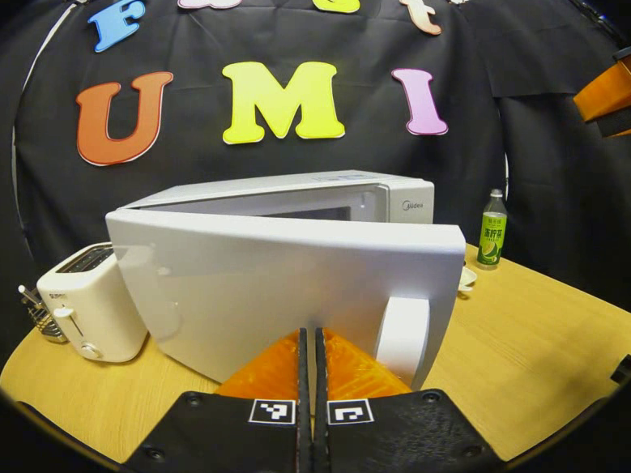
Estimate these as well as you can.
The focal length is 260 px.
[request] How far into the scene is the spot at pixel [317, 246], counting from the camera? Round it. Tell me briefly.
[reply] I'd say 5 inches.
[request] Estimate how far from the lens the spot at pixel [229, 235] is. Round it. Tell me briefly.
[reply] Estimated at 6 inches.
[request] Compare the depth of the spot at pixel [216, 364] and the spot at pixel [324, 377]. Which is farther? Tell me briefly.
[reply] The spot at pixel [216, 364] is further.
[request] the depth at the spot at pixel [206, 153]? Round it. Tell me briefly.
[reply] Around 24 inches.
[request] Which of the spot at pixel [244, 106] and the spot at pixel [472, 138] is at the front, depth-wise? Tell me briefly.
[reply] The spot at pixel [244, 106] is closer.
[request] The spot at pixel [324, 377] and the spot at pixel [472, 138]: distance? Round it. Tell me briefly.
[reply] 39 inches
